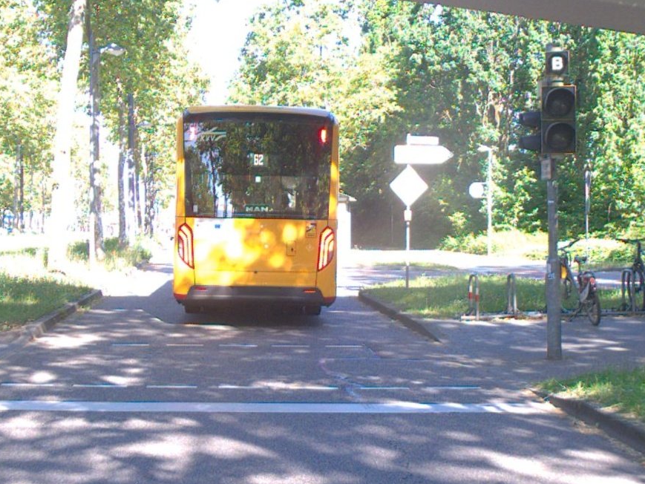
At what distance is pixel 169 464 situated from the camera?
7858 millimetres

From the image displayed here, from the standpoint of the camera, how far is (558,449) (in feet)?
28.2

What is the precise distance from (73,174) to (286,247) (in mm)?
10644

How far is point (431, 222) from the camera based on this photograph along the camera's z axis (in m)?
68.2

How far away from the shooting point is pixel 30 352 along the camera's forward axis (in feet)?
47.5

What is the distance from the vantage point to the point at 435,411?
10.4m

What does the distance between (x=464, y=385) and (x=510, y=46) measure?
47.8m

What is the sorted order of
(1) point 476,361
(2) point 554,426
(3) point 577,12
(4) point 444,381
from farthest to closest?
1. (3) point 577,12
2. (1) point 476,361
3. (4) point 444,381
4. (2) point 554,426

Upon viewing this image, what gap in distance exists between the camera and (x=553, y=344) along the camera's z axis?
1403 centimetres

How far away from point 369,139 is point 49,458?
58.9 meters

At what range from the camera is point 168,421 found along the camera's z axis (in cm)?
956

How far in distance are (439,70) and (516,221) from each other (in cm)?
783

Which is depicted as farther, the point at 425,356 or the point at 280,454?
the point at 425,356

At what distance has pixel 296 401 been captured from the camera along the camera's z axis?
10819 millimetres

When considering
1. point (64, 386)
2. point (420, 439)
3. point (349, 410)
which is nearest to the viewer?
point (420, 439)

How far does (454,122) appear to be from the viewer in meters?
58.1

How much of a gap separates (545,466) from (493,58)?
4786 cm

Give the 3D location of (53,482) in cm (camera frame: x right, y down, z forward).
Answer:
(-162, 139, 718)

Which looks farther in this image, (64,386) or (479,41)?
(479,41)

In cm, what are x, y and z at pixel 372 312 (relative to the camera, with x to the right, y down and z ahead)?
(93, 123, 2205)

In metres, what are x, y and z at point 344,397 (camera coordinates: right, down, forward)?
(0.20, 1.37, 11.13)

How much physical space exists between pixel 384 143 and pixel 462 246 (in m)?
9.18
